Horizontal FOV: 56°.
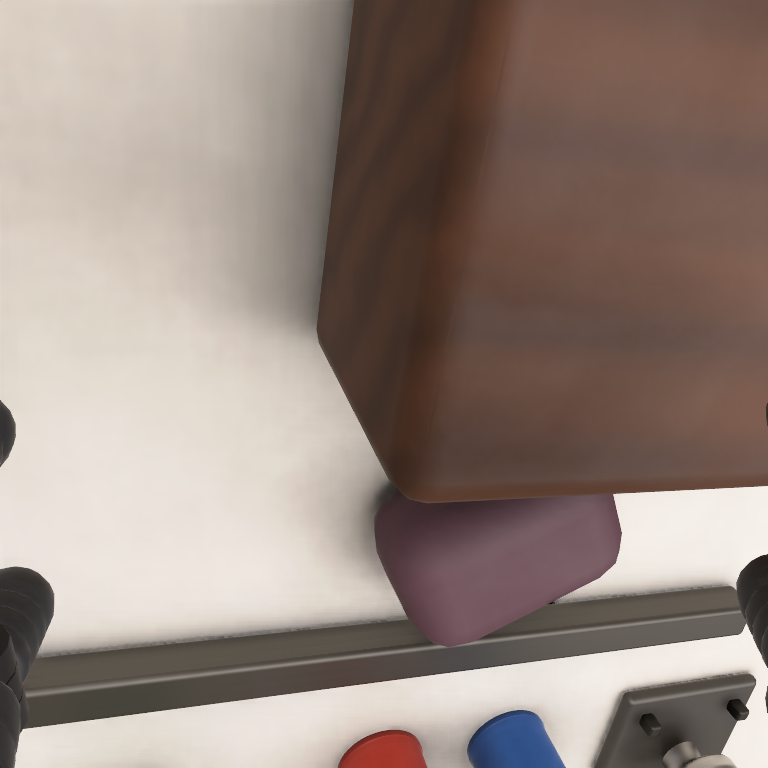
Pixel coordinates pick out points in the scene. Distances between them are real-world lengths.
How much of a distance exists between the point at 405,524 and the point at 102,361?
0.380 feet

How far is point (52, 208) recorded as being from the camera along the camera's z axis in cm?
20.6

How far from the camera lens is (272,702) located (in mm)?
322

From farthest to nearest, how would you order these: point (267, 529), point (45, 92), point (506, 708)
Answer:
point (506, 708), point (267, 529), point (45, 92)

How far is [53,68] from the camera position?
0.19m

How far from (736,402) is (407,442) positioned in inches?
3.27

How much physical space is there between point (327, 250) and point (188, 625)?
6.47 inches

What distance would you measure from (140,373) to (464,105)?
0.15 meters

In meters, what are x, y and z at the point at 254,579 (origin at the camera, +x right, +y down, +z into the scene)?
(-0.051, 0.078, 0.287)

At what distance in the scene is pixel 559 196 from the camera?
13.8 centimetres

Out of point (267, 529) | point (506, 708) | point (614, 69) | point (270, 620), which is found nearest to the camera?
point (614, 69)

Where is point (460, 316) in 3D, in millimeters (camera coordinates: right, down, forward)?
(15, -13, 144)

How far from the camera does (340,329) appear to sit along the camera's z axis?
0.21m

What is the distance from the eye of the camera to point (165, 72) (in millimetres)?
198

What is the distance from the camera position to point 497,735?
36.5 centimetres

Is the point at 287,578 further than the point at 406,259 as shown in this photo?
Yes

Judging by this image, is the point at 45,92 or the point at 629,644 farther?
the point at 629,644

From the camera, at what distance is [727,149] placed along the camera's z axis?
0.14 meters

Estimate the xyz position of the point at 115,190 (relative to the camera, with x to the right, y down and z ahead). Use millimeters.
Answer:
(-77, -56, 208)

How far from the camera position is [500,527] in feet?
0.82

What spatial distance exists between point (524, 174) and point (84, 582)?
22.0 centimetres

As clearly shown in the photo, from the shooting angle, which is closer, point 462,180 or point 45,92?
point 462,180

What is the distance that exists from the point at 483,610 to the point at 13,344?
0.18 meters
